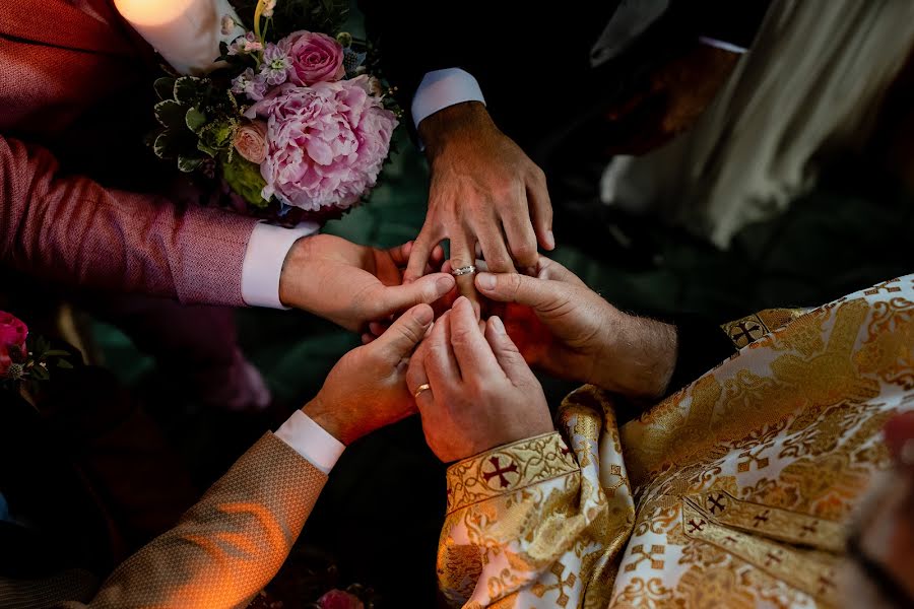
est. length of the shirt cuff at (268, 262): 0.07 metres
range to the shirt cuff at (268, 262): 0.64 metres
